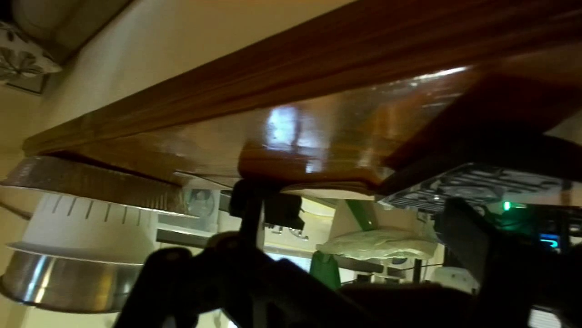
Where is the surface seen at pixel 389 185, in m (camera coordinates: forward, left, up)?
(0.222, -0.064, -0.012)

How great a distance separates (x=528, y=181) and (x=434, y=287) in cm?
9.5

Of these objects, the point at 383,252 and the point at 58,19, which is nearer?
the point at 383,252

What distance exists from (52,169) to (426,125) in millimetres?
558

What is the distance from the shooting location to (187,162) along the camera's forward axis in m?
0.42

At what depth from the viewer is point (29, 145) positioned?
23.61 inches

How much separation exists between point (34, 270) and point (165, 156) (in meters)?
0.30

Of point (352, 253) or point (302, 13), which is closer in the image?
point (302, 13)

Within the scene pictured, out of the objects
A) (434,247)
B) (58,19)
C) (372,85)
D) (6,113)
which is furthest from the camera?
(6,113)

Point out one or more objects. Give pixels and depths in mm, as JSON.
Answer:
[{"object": "foil tray", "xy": [105, 184], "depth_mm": 560}]

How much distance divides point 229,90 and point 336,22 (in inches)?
3.35

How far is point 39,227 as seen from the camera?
0.52m

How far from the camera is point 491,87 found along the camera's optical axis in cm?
13.4

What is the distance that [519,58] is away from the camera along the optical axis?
0.12 meters

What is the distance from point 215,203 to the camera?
1.31 m

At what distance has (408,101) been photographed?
157 millimetres

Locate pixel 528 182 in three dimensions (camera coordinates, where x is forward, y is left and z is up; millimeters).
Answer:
(157, -111, -8)

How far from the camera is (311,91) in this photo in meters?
0.17
